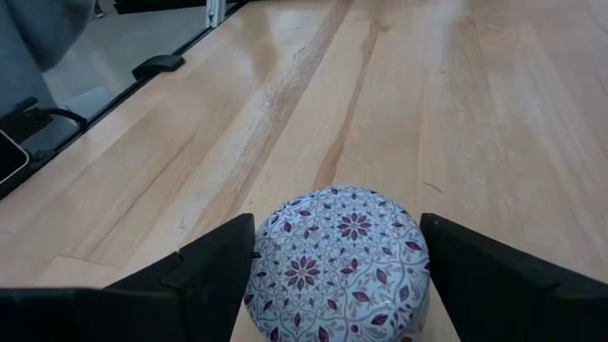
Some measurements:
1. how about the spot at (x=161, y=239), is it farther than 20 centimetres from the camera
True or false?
False.
